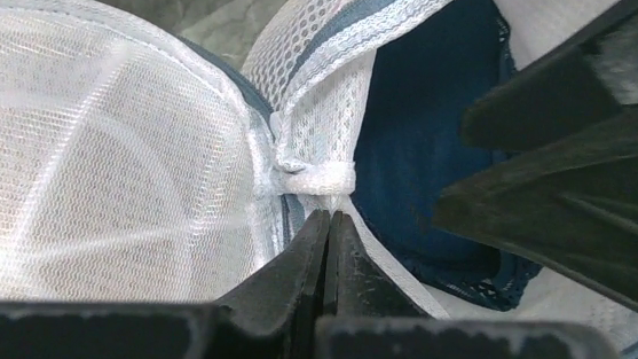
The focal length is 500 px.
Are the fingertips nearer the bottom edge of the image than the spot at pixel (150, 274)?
No.
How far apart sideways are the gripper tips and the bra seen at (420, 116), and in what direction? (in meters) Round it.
Looks like 0.03 m right.
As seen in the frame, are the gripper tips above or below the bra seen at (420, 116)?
In the frame, the gripper tips are below the bra seen at (420, 116).
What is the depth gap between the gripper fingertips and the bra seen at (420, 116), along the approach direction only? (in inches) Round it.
Estimated 3 in.
